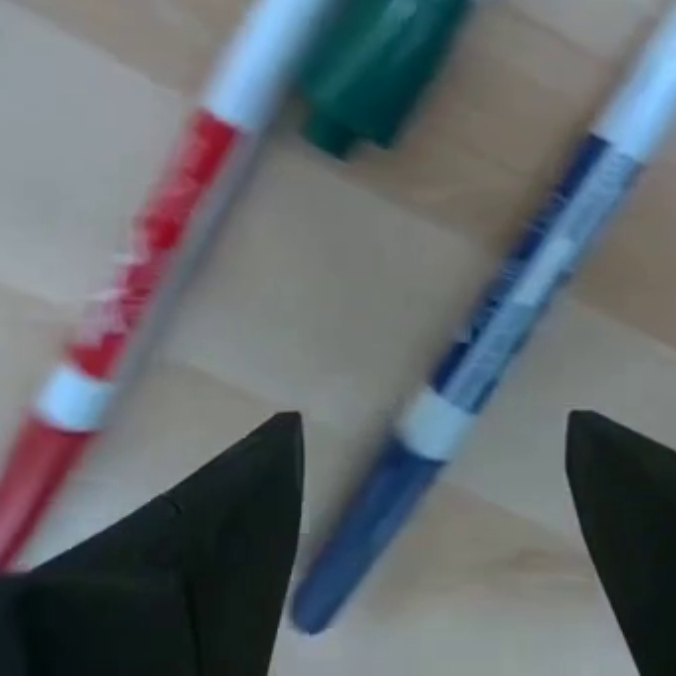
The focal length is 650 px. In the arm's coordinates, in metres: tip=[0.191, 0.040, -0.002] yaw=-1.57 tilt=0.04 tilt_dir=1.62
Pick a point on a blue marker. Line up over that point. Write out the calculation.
Blue marker: at (532, 300)
Where the gripper would land: (435, 420)
Gap right in the picture ≈ 0.015 m
Gap up in the picture ≈ 0.022 m
Picture right, in the arm's axes = (cos(yaw), sin(yaw)) = (cos(-1.57), sin(-1.57)) = (0.001, -1.000)
Picture up, in the arm's axes = (-sin(yaw), cos(yaw)) = (1.000, 0.001)
Move = gap right * picture right + gap up * picture up = 0.015 * (0.001, -1.000) + 0.022 * (1.000, 0.001) = (0.022, -0.015) m
Goal = tip + move = (0.191, 0.040) + (0.022, -0.015) = (0.213, 0.025) m
Distance to move = sqrt(0.022^2 + (-0.015)^2) = 0.027 m
Lined up before moving (within 0.02 m)? 0.027 >= 0.02, so no
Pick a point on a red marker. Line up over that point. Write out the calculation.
Red marker: at (125, 339)
Where the gripper would land: (435, 420)
Gap right in the picture ≈ -0.053 m
Gap up in the picture ≈ 0.014 m
Picture right, in the arm's axes = (cos(yaw), sin(yaw)) = (cos(-1.57), sin(-1.57)) = (0.001, -1.000)
Picture up, in the arm's axes = (-sin(yaw), cos(yaw)) = (1.000, 0.001)
Move = gap right * picture right + gap up * picture up = -0.053 * (0.001, -1.000) + 0.014 * (1.000, 0.001) = (0.014, 0.053) m
Goal = tip + move = (0.191, 0.040) + (0.014, 0.053) = (0.205, 0.093) m
Distance to move = sqrt(0.014^2 + 0.053^2) = 0.055 m
Lined up before moving (within 0.02 m)? 0.055 >= 0.02, so no
